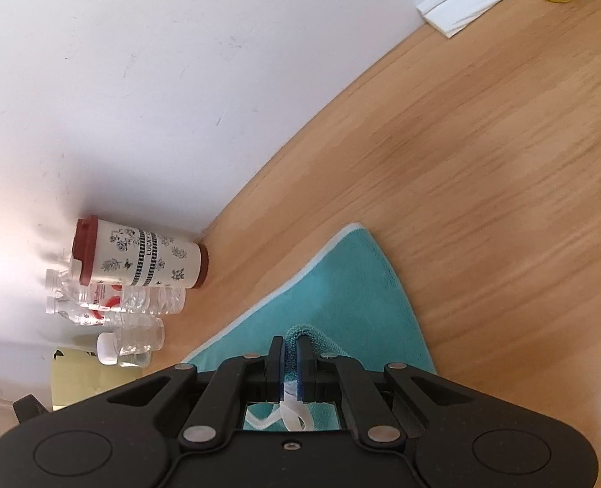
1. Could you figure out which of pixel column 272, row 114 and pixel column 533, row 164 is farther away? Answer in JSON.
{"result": "pixel column 272, row 114"}
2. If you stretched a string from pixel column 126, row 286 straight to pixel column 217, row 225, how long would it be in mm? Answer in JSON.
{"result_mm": 154}
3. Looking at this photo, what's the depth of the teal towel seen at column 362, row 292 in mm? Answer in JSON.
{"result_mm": 212}
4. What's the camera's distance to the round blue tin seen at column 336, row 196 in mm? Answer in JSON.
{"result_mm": null}
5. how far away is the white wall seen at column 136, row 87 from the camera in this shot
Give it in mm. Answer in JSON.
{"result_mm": 214}
